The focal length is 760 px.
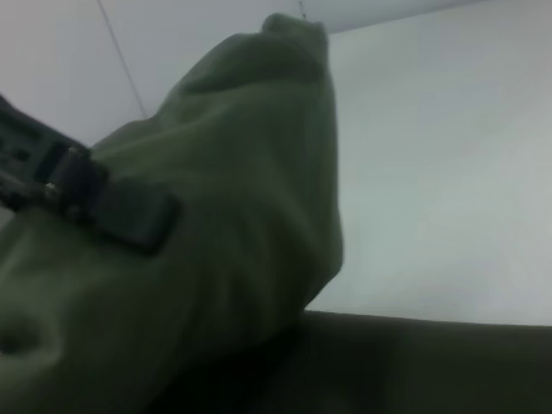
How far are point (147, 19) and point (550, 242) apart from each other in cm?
83.4

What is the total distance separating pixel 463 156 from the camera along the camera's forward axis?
584mm

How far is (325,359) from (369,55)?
0.74m

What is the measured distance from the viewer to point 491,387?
315 mm

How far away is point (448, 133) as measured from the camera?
25.32 inches

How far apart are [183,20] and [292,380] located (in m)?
0.90

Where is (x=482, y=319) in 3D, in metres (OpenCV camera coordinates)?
(0.099, 0.054, 0.369)

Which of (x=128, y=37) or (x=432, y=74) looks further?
(x=128, y=37)

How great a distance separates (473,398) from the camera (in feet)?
1.02

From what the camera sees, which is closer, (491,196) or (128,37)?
(491,196)

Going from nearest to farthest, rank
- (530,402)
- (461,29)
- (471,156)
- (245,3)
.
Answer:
(530,402) → (471,156) → (461,29) → (245,3)

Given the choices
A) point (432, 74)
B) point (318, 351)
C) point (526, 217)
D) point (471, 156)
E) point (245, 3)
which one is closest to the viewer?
point (318, 351)

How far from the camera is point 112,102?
108.0 cm

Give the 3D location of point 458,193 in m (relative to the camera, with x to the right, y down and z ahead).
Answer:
(0.125, -0.009, 0.522)

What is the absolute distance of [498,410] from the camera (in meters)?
0.30

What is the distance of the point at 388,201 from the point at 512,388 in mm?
250

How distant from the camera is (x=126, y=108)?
1097 millimetres

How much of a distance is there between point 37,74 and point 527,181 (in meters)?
0.70

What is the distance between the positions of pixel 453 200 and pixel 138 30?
0.72 metres

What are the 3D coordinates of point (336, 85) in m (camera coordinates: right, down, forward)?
(0.076, -0.151, 0.947)

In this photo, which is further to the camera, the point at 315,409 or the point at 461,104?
the point at 461,104

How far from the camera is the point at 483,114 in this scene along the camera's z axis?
0.66 m

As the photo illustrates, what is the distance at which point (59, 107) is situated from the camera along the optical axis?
1.02m
